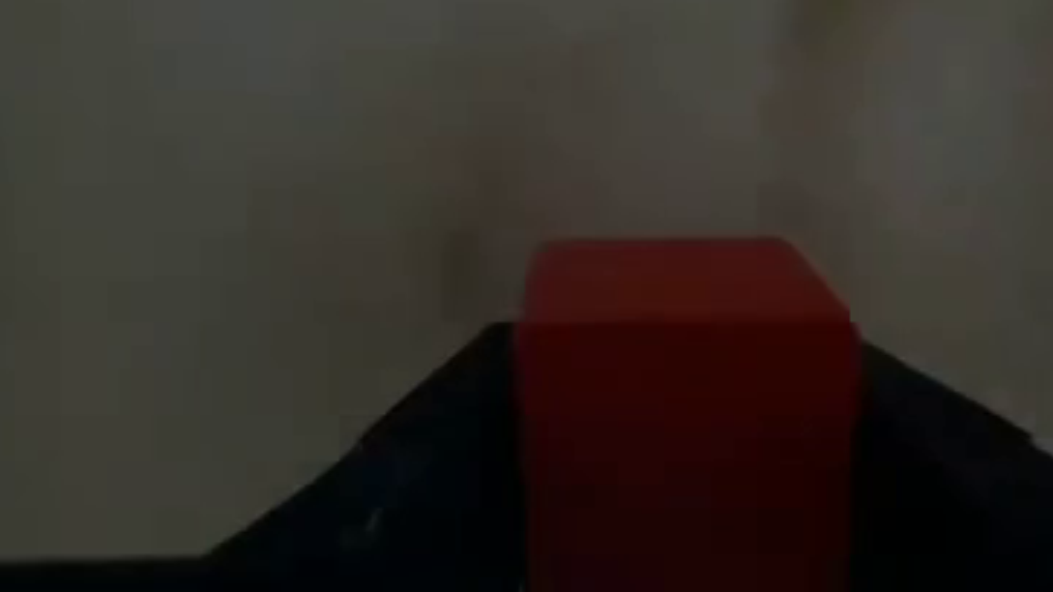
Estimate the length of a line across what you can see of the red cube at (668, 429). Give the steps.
Physical span ≈ 3.0 cm
Edges: (524, 432), (855, 427)
Span in pixels = √((855 - 524)² + (432 - 427)²) = 331 px
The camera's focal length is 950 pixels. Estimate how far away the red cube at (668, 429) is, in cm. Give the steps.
Depth = focal length · physical span / span in pixels = 950 · 3.0 / 331 = 8.6 cm
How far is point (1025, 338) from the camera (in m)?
0.141
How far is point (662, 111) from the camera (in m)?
0.136
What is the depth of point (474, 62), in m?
0.134
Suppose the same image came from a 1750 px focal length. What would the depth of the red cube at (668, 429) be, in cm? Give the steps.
Depth = focal length · physical span / span in pixels = 1750 · 3.0 / 331 = 15.9 cm
